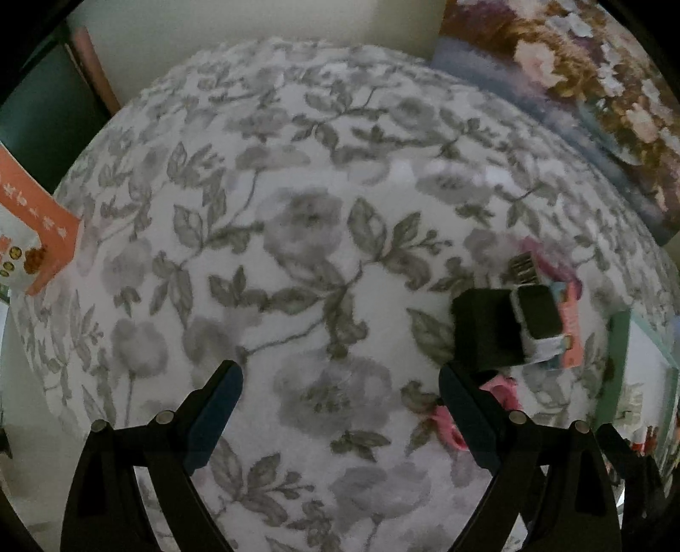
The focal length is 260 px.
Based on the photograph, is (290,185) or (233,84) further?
(233,84)

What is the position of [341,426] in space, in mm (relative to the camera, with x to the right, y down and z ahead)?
(2, 84, 148)

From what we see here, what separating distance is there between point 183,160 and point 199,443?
0.260 m

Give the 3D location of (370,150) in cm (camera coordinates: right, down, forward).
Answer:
(2.9, -12.7, 20.9)

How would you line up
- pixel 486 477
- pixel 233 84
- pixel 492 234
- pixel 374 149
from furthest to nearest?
pixel 233 84 > pixel 374 149 > pixel 492 234 > pixel 486 477

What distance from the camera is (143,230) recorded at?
0.614 feet

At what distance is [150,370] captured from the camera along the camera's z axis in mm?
153

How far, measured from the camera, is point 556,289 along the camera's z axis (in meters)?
0.154

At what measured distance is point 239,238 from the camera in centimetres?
18.2

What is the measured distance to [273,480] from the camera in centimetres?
13.6

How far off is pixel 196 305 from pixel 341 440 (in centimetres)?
13.5

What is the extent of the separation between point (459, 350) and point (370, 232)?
10.2cm

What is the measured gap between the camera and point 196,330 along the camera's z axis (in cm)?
16.3

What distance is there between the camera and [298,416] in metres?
0.149

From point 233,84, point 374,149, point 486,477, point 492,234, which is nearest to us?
point 486,477

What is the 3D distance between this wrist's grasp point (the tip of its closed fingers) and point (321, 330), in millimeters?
38

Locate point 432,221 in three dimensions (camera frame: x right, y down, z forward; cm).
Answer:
(7.2, -5.4, 18.8)

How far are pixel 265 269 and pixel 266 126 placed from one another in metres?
0.160

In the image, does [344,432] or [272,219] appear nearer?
[344,432]

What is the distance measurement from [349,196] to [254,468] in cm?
20.7

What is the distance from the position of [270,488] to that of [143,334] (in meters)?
0.148

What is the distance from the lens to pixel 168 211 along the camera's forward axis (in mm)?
192

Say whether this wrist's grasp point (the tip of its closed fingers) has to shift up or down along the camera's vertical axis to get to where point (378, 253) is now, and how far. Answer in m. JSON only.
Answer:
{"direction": "up", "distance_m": 0.061}

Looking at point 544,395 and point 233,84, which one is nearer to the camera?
point 544,395

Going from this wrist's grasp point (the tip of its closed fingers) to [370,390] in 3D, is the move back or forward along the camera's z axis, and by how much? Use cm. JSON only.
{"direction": "forward", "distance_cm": 2.4}

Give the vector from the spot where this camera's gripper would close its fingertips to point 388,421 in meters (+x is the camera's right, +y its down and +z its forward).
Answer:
(0.031, 0.047, 0.018)

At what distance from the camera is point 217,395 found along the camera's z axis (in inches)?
3.46
